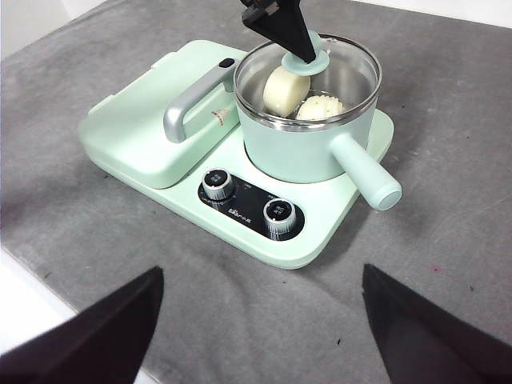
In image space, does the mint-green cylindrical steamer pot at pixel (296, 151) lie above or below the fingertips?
above
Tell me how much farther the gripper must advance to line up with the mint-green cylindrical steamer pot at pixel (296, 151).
approximately 254mm
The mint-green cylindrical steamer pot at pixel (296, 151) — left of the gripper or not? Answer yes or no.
no
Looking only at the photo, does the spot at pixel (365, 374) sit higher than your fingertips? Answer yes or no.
no
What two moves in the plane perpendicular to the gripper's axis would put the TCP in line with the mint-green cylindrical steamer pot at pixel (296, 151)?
right: 34mm, down: 24mm
